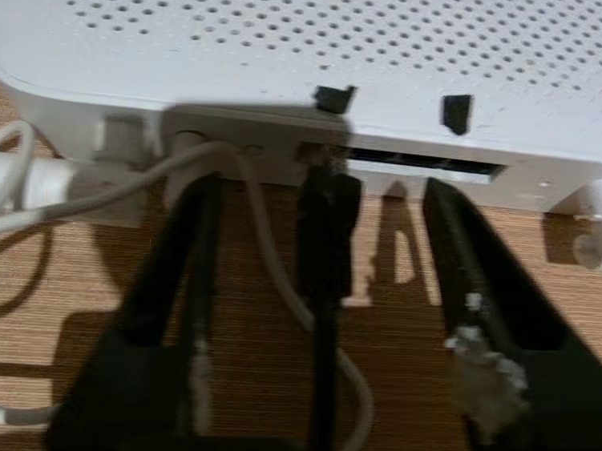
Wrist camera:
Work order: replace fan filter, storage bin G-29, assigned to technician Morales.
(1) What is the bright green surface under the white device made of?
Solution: It's brown and looks like wood, not green.
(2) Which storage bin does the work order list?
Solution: The work order lists storage bin G-29.
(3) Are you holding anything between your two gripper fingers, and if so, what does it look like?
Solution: A black connector on a black cable is between my fingers, but I can't tell whether they are gripping it.
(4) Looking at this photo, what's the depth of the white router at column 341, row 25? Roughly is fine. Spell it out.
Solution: fourteen centimetres
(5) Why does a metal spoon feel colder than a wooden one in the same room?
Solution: Metal conducts heat away from your hand faster than wood does.
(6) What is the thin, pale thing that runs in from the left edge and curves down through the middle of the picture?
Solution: A white cable
